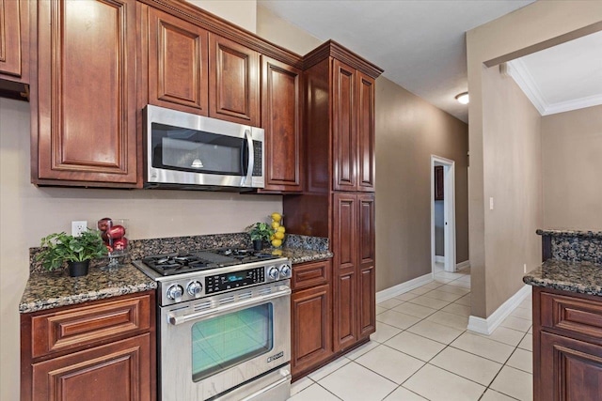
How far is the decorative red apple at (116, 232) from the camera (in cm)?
181.2
